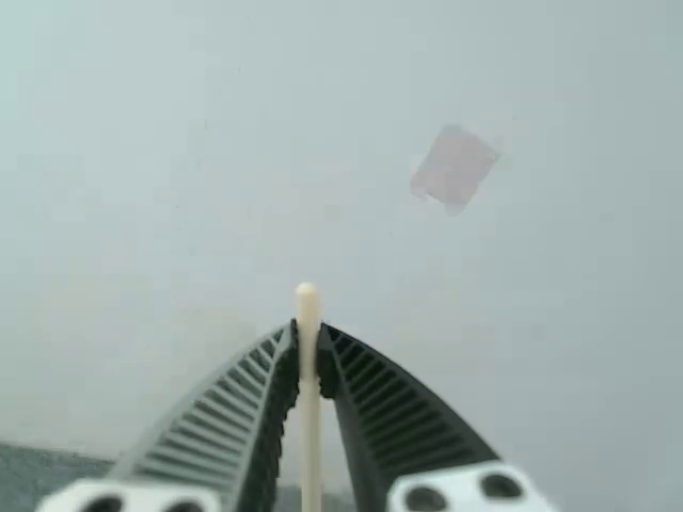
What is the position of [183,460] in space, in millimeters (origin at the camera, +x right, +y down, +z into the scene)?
(-27, 35, 82)

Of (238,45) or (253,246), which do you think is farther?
(253,246)

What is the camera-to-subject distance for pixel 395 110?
1.173 feet

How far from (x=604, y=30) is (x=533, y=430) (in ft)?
1.342

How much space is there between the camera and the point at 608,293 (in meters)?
0.483

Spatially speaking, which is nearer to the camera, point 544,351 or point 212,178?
point 212,178

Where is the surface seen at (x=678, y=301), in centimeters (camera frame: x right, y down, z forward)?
(35.7, 4.7, 50.8)

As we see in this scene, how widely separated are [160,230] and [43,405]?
179 millimetres

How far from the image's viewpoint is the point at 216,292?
38.4cm

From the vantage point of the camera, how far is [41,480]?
1.266ft

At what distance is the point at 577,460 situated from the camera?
1.925 feet

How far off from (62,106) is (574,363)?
1.696ft

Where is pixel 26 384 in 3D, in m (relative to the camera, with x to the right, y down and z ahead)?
(-0.244, 0.100, 0.377)

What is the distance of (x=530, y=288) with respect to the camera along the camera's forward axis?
0.458 metres

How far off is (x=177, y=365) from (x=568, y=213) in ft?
1.193

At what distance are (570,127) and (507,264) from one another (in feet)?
0.414

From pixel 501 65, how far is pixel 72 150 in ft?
1.015

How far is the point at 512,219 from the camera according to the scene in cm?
42.1

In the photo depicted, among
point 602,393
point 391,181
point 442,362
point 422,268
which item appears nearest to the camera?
point 391,181

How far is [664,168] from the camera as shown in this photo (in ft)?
1.431

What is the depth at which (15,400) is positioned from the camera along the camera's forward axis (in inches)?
14.98

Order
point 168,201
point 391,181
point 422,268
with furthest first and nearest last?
point 422,268 → point 391,181 → point 168,201

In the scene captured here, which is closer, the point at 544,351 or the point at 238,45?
the point at 238,45
